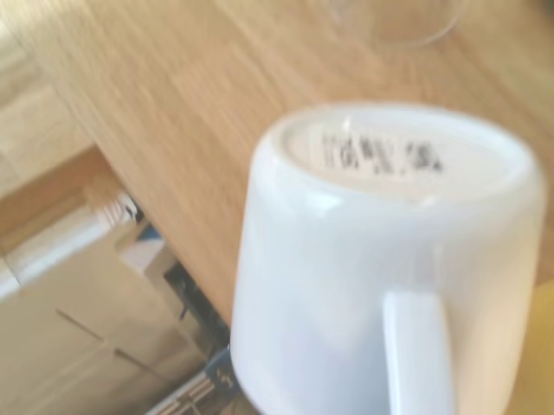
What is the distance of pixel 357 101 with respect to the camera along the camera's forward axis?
0.832ft

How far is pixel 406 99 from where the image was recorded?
0.834 feet

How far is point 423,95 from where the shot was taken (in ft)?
0.838

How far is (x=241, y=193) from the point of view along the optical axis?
0.773 feet

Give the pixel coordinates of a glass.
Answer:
[393,16]

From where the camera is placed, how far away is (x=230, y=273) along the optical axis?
223 millimetres
